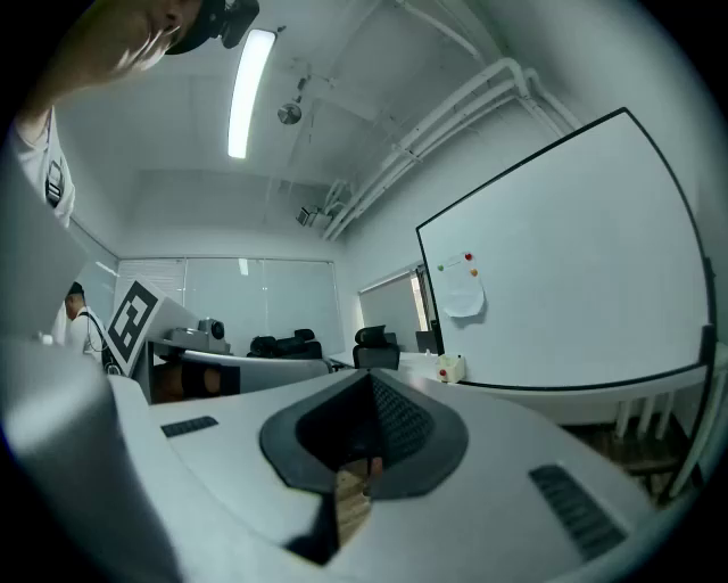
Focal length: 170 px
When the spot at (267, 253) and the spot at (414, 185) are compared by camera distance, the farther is the spot at (267, 253).
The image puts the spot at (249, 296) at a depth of 2.13 meters.
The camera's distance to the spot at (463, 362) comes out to 0.72 meters.
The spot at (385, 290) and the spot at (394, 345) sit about 1.29 meters from each other.
